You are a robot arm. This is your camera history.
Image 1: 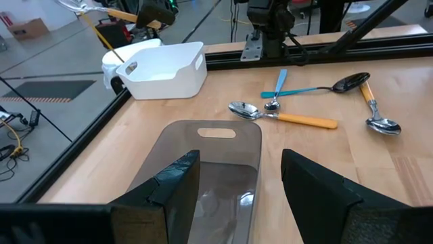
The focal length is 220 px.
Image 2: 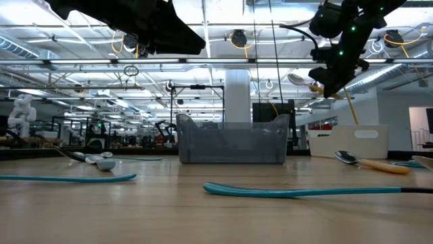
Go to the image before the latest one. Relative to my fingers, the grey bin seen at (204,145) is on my left.
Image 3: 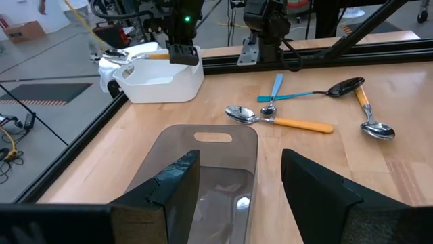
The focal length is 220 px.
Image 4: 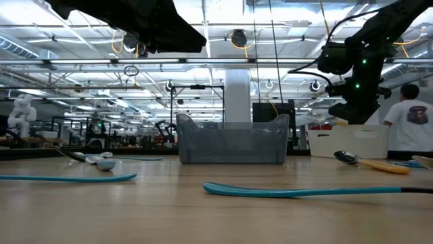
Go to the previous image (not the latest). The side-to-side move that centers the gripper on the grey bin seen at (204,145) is 32 mm to the left.
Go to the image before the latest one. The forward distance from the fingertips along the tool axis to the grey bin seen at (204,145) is 201 mm.
